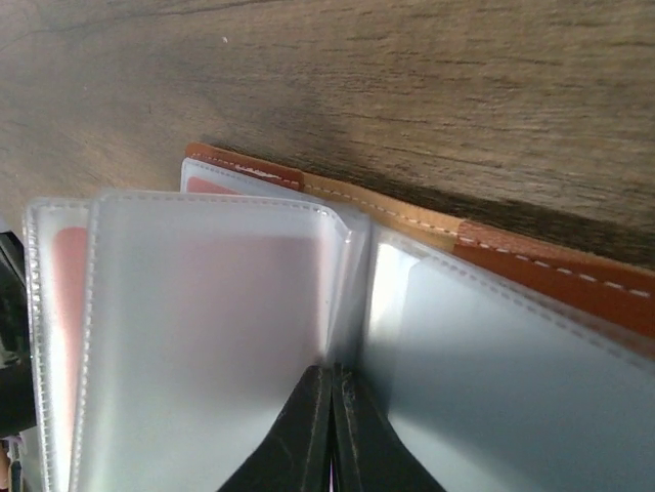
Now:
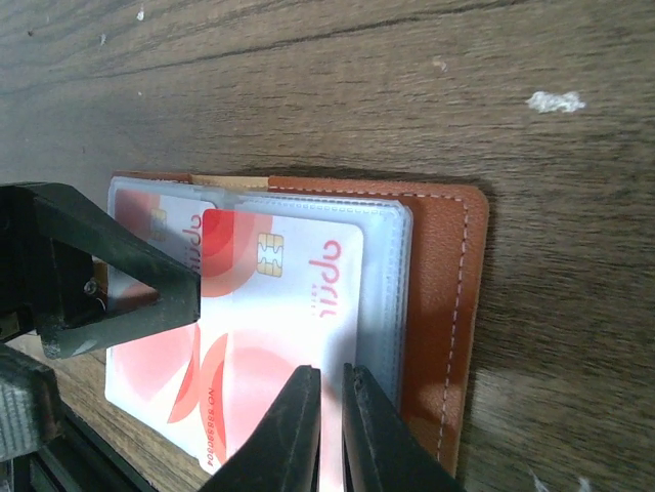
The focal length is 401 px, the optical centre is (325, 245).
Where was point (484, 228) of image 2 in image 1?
moved
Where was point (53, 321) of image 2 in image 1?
moved
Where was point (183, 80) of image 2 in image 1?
[293, 24]
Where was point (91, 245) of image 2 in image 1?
moved
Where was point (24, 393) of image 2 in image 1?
moved
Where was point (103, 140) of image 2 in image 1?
[174, 100]
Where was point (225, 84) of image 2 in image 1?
[366, 34]
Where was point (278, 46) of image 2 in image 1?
out of view
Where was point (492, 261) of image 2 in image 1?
out of view
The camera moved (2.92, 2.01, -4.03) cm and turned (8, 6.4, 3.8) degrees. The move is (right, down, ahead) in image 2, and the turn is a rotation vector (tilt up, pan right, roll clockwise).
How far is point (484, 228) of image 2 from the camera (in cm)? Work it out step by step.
Match in image 1: it moved, so can't triangulate
Depth ~ 8.1 cm
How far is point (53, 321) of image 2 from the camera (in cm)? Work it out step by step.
Match in image 1: it moved, so can't triangulate
Depth ~ 14.6 cm
